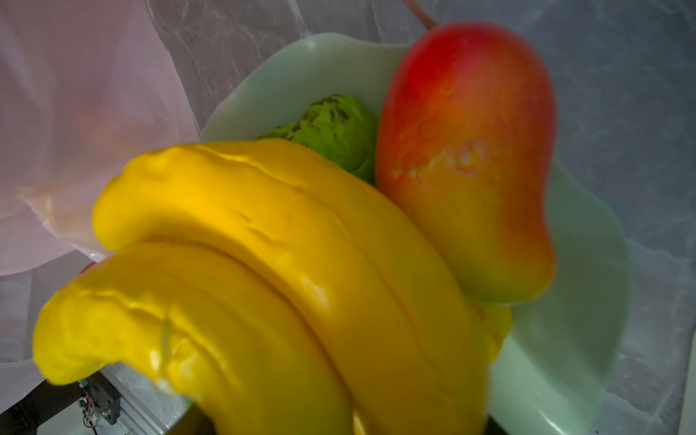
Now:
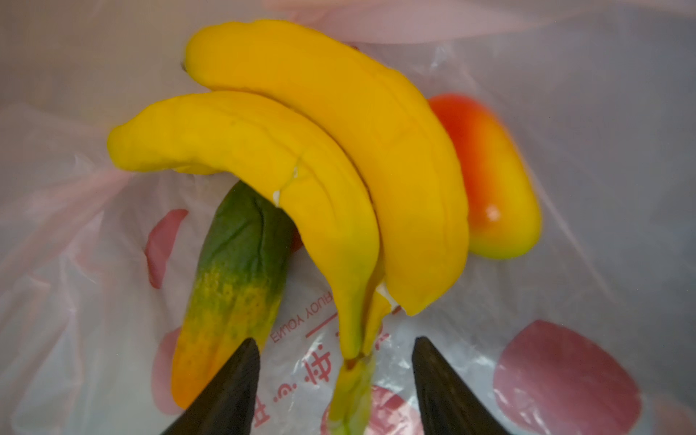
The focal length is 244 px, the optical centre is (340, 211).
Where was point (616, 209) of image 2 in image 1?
[212, 108]
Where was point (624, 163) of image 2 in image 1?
[215, 78]
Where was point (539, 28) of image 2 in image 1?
out of view
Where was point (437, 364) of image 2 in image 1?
on the gripper
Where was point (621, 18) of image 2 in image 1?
out of view
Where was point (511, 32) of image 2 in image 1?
out of view
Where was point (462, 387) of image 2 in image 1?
on the gripper
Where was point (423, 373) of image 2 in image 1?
on the gripper
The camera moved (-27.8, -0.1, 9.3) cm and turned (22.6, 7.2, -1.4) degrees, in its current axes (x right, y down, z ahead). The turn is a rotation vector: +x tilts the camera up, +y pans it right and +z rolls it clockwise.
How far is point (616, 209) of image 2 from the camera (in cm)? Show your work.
Match in image 1: (212, 108)
Lens distortion: small
Without the rotation = (212, 108) rotated by (-22.6, -7.2, 1.4) degrees = (185, 203)
Shift in x = 185 - 616 = -431 px
Pixels from centre = 185 - 340 = -155 px
Depth = (focal length · move right - pixels from centre · move ahead) / shift = (244 · (-27.8) - (-155) · 9.3) / (-431) = (-6783.2 - (-1441.5)) / (-431) = -5341.7 / (-431) = 12.4 cm
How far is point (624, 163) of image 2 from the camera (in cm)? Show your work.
Match in image 1: (215, 78)
Lens distortion: small, but non-square pixels can throw off triangulation
Depth ≈ 12.5 cm
